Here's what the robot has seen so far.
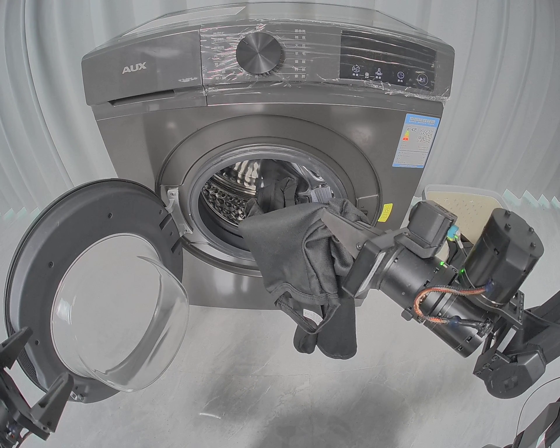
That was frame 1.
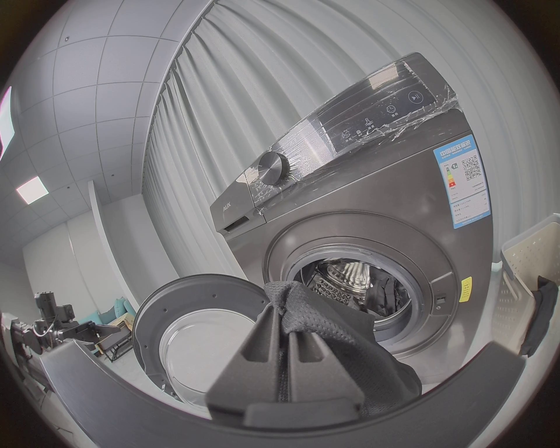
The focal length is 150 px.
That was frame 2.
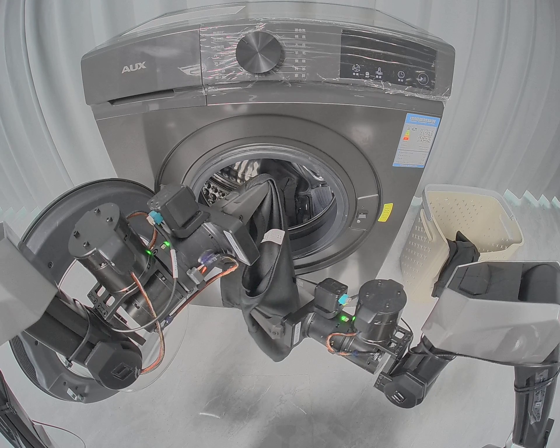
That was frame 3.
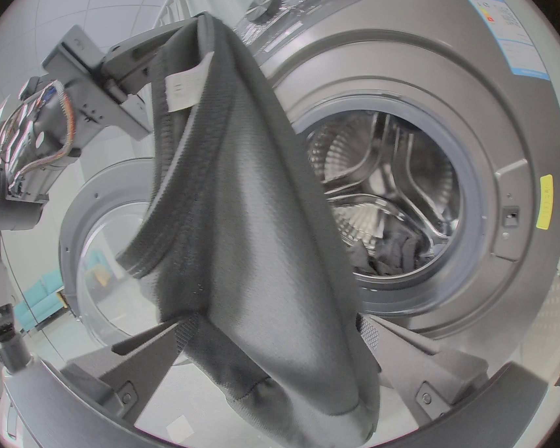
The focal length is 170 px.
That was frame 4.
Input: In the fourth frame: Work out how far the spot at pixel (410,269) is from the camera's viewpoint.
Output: ~363 mm
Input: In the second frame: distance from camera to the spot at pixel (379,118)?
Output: ~143 mm
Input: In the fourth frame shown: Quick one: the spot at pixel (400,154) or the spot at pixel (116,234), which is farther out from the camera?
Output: the spot at pixel (400,154)
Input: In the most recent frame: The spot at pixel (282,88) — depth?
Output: ~199 mm
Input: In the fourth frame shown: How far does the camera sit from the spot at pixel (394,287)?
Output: ~263 mm
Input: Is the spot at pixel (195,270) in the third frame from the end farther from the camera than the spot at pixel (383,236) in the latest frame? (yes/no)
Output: yes
